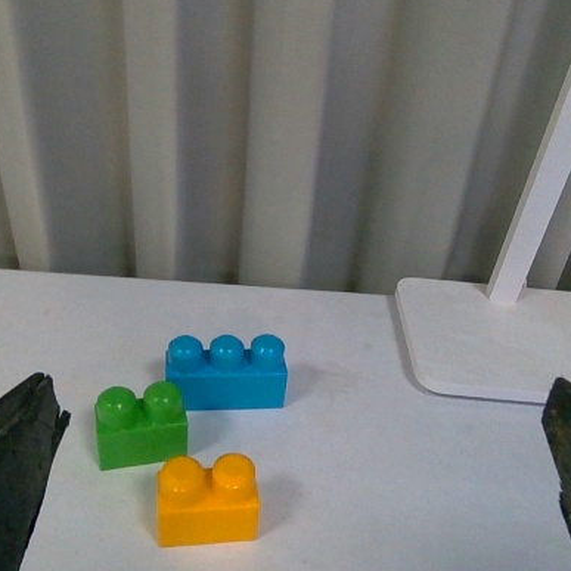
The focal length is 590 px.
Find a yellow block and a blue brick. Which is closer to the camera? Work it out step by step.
Yellow block: pixel (205, 505), depth ~ 36.6 cm
Blue brick: pixel (226, 376), depth ~ 46.8 cm
Compare the depths: 36.6 < 46.8
Answer: yellow block
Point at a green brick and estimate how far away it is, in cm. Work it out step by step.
Pixel: (140, 431)
Edge pixels: (96, 430), (186, 419)
Apparent span = sqrt((186 - 96)**2 + (430 - 419)**2) = 91 px
Physical span ~ 6.3 cm
Distance = focal length * physical span / apparent span = 590 * 6.3 / 91 = 40.8 cm
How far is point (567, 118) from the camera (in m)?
0.50
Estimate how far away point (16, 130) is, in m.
0.60
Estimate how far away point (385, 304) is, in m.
0.65
